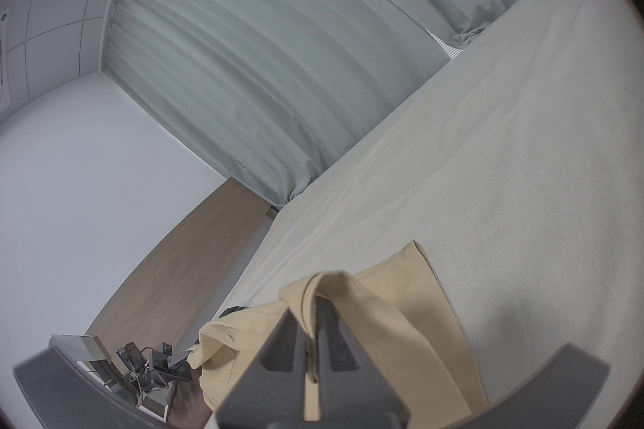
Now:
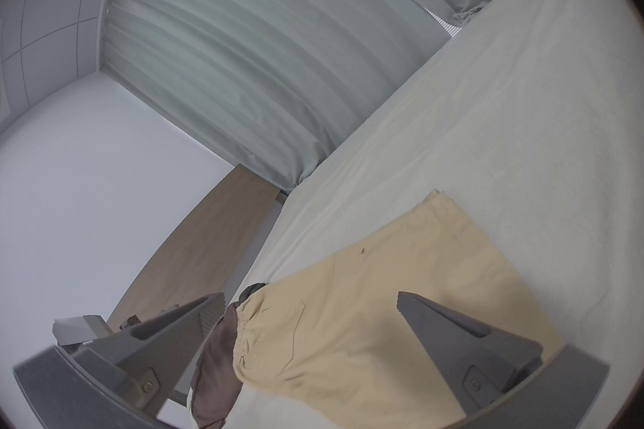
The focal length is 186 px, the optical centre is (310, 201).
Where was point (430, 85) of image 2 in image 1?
[424, 111]
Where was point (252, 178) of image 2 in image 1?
[243, 193]
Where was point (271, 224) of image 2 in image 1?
[259, 241]
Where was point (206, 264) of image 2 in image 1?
[190, 278]
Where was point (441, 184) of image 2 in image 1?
[422, 234]
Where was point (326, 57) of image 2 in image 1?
[322, 75]
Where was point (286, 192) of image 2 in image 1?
[277, 209]
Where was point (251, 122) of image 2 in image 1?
[244, 137]
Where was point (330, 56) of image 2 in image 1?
[326, 75]
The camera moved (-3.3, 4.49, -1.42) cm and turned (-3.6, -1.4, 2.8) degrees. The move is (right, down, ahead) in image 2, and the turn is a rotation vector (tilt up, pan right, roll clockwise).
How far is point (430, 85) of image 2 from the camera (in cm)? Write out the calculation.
In image 1: (424, 111)
Lens distortion: too large to triangulate
Estimated depth ~ 46.0 cm
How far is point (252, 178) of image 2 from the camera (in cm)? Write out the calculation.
In image 1: (243, 193)
Lens distortion: small
Without the rotation = (243, 193) rotated by (3.6, 1.4, -2.8) degrees = (247, 185)
Shift in y = 185 - 178 = 7 px, too small to triangulate
Estimated depth ~ 137.2 cm
